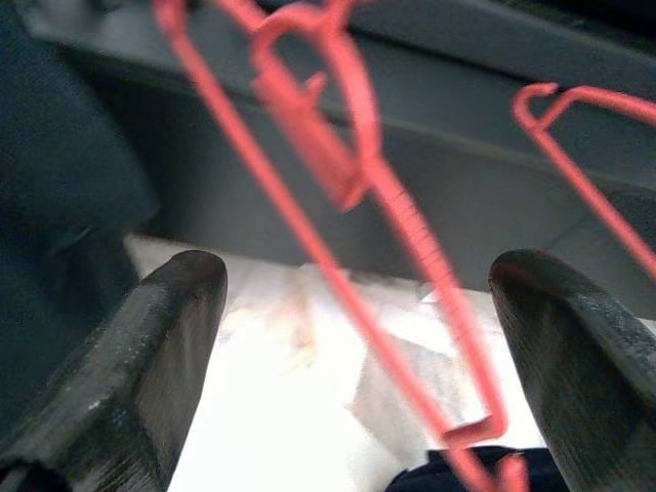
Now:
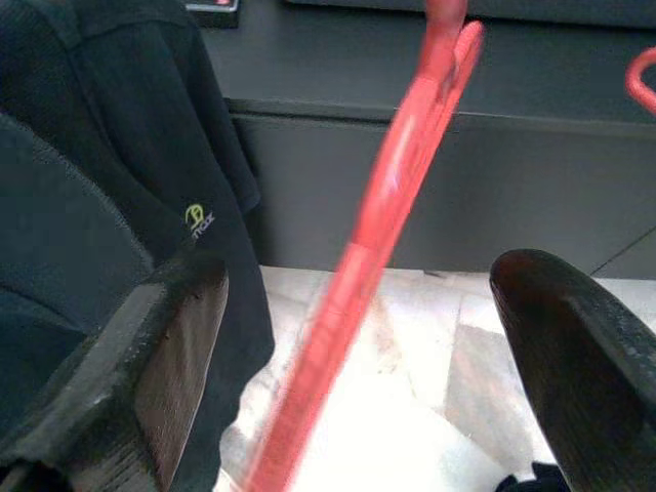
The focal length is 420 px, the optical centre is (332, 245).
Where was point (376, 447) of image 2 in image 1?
[284, 437]
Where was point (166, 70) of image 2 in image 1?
moved
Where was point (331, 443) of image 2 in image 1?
[240, 431]
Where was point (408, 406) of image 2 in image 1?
[319, 401]
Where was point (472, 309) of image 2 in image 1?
[388, 316]
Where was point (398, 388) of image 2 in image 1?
[311, 384]
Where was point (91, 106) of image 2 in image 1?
moved
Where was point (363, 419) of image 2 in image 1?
[274, 410]
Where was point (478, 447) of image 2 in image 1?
[379, 443]
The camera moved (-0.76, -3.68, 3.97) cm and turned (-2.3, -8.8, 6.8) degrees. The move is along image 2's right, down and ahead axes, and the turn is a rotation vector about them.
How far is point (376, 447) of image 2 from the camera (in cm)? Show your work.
Same point in image 1: (284, 437)
Lens distortion: small
Without the rotation = (284, 437) rotated by (2.3, 8.8, -6.8) degrees = (370, 417)
Parallax in y = 417 - 447 = -30 px
Pixels from centre = 417 - 245 = 172 px
Depth = (focal length * move down - pixels from centre * move ahead) / parallax = (420 * (-3.68) - 172 * 3.97) / (-30) = (-1545.6 - 682.84) / (-30) = -2228.44 / (-30) = 74.3 cm
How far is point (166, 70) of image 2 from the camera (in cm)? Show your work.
Same point in image 1: it moved, so can't triangulate
Depth by eye: about 26.0 cm
